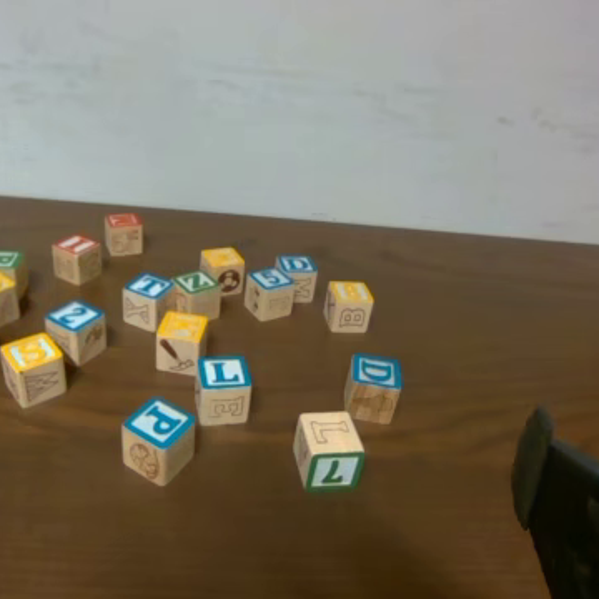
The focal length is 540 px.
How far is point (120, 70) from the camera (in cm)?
54.4
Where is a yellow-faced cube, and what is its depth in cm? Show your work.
Location: (32, 356)
Edges: (23, 338), (44, 399)
Apparent size = √((44 - 23)² + (399 - 338)²) = 65 px
Real size ≈ 4.1 cm
Distance from the camera = focal length × real size / apparent size = 540 × 4.1 / 65 = 34.1 cm
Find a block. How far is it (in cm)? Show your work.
Location: (162, 425)
Edges: (130, 468), (185, 413)
Apparent size = √((185 - 130)² + (468 - 413)²) = 78 px
Real size ≈ 4.3 cm
Distance from the camera = focal length × real size / apparent size = 540 × 4.3 / 78 = 29.8 cm
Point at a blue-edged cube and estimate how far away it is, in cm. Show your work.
Location: (223, 380)
Edges: (222, 356), (222, 423)
Apparent size = 423 - 356 = 67 px
Real size ≈ 4.1 cm
Distance from the camera = focal length × real size / apparent size = 540 × 4.1 / 67 = 33.0 cm
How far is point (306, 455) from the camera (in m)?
0.29
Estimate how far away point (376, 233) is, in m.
0.61
